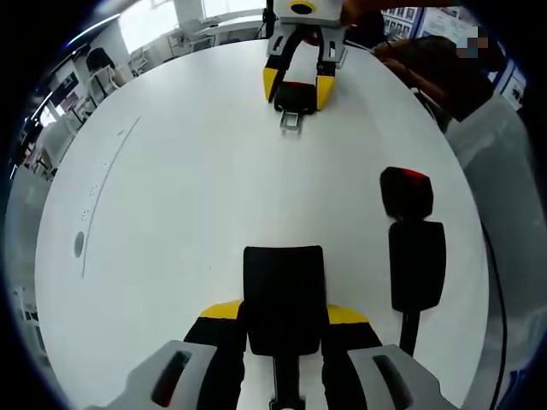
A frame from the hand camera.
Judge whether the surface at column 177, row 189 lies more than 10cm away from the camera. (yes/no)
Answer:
Yes.
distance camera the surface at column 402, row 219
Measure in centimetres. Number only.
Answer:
12.9
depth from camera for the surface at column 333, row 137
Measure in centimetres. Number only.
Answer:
17.9
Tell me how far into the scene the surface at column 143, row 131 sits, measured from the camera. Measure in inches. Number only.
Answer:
7.8
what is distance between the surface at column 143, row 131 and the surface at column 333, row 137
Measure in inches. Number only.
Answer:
11.3
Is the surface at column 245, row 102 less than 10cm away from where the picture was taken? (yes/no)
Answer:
No.
